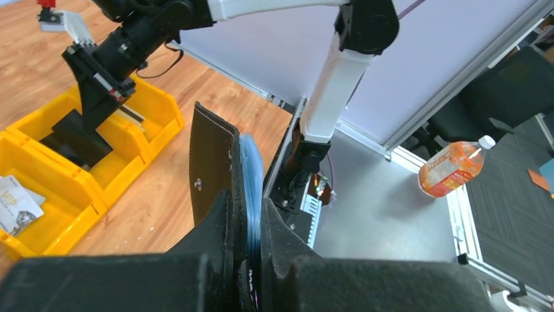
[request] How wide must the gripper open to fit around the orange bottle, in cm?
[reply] Close to 10 cm.
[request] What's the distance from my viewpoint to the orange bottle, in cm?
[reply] About 79 cm.
